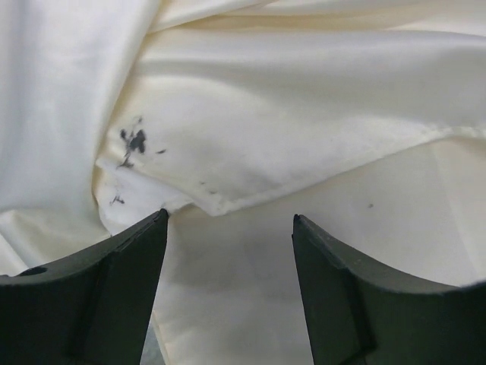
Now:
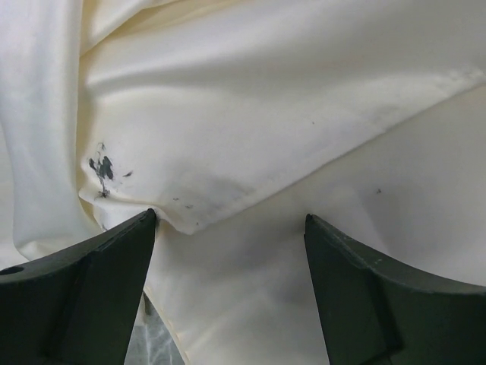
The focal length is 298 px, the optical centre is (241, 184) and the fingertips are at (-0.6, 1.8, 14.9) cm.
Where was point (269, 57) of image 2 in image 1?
[306, 79]
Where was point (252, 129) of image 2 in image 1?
[283, 134]
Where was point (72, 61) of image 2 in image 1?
[137, 39]
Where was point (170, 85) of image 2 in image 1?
[219, 81]
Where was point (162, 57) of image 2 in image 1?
[219, 55]
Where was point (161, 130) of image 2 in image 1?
[203, 118]
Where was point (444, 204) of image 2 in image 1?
[416, 224]
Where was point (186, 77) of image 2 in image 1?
[234, 78]
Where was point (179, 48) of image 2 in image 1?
[237, 52]
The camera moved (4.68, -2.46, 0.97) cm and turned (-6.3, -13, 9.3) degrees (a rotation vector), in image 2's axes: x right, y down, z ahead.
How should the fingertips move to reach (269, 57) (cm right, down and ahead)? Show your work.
Match in image 1: (306, 79)
Lens distortion: small
With the camera's turn undone = (306, 79) rotated by (6.3, 13, -9.3) degrees = (363, 14)
Shift in x = 363 - 269 = 94 px
Pixels from centre = 363 - 241 = 122 px
Depth = (focal length * move right - pixels from centre * move ahead) / shift = (298 * 4.68 - 122 * 0.97) / 94 = (1394.64 - 118.34) / 94 = 1276.3 / 94 = 13.6 cm
Right of the camera = (x - centre x) * depth / focal length = (269 - 241) * 13.6 / 298 = 1.3 cm
Down from the camera = (y - centre y) * depth / focal length = (57 - 184) * 13.6 / 298 = -5.8 cm
Offset = (right, down, depth) - fingertips = (1.3, -5.8, 13.6) - (-0.6, 1.8, 14.9) = (1.9, -7.6, -1.3) cm
Between the fingers? no
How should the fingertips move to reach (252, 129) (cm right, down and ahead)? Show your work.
Match in image 1: (283, 134)
Lens distortion: small
With the camera's turn undone = (283, 134) rotated by (6.3, 13, -9.3) degrees = (345, 83)
Shift in x = 345 - 252 = 93 px
Pixels from centre = 345 - 241 = 104 px
Depth = (focal length * move right - pixels from centre * move ahead) / shift = (298 * 4.68 - 104 * 0.97) / 93 = (1394.64 - 100.88) / 93 = 1293.76 / 93 = 13.9 cm
Right of the camera = (x - centre x) * depth / focal length = (252 - 241) * 13.9 / 298 = 0.5 cm
Down from the camera = (y - centre y) * depth / focal length = (129 - 184) * 13.9 / 298 = -2.6 cm
Offset = (right, down, depth) - fingertips = (0.5, -2.6, 13.9) - (-0.6, 1.8, 14.9) = (1.1, -4.4, -1.0) cm
Between the fingers? no
